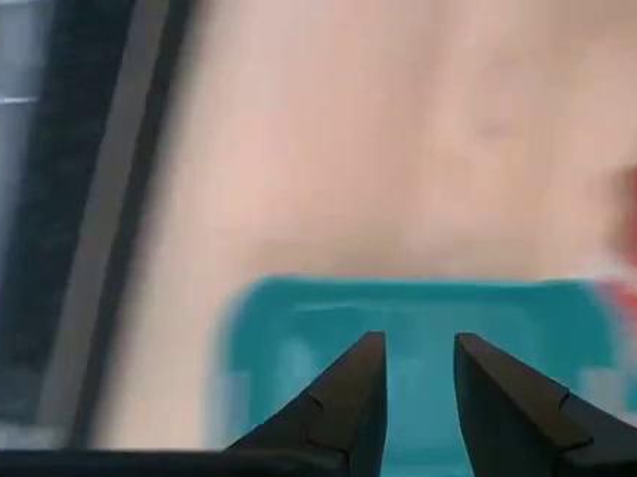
Input: How far to the side of the end effector does the teal bin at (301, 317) lie?
Output: The off-center distance of the teal bin from the gripper centerline is 2.5 inches to the left.
Input: Advance the TCP 5 inches along its approach direction: would it remain short of the teal bin?
Output: Yes.
